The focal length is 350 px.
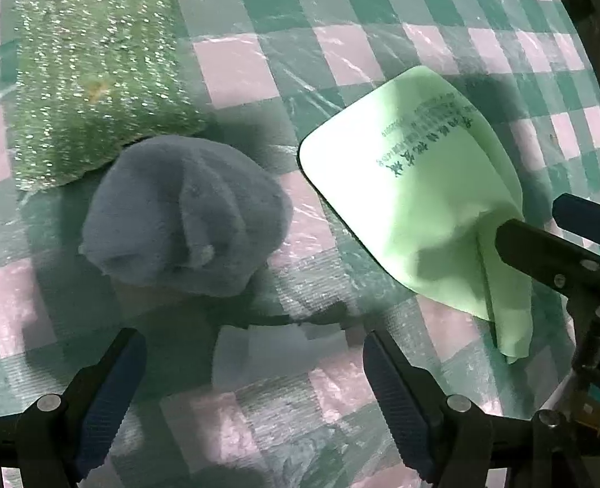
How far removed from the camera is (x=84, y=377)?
74 millimetres

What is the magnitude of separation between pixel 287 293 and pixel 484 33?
22.1 centimetres

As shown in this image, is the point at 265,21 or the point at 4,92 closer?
the point at 4,92

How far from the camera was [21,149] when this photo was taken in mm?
96

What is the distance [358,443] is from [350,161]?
4.91 inches

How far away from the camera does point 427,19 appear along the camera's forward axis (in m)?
0.17

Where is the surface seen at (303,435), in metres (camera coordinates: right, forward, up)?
(0.004, 0.130, -0.081)

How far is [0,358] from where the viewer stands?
9.4 cm

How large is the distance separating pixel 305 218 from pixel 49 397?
0.371 feet

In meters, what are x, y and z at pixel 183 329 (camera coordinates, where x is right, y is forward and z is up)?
(-0.044, 0.124, -0.033)

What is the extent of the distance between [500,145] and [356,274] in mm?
113

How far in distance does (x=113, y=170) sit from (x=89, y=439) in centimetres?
7.0

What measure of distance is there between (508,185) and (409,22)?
4.24 inches

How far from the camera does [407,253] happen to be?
15.0 centimetres

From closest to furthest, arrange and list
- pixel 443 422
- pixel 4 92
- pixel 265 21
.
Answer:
pixel 443 422, pixel 4 92, pixel 265 21

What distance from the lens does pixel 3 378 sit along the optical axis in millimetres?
94

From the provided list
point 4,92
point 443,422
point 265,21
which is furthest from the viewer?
point 265,21

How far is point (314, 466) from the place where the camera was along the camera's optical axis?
12.8cm

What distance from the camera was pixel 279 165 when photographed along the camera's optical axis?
141 mm

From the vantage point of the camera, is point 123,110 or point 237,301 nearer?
point 123,110

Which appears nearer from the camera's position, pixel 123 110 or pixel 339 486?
pixel 123 110

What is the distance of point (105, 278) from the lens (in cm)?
11.5

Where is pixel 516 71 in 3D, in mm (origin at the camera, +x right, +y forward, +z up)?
(163, 193, 122)
